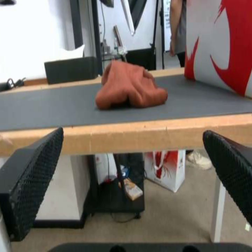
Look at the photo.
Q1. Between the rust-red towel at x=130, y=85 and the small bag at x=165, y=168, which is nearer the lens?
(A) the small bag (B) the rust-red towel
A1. B

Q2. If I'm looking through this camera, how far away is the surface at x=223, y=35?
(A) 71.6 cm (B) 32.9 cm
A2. B

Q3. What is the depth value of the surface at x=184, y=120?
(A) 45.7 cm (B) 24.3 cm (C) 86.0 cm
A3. B

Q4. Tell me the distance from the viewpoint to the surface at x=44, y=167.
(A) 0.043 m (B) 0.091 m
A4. B

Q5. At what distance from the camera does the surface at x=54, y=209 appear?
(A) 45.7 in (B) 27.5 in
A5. A

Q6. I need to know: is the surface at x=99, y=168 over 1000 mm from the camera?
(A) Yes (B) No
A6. A

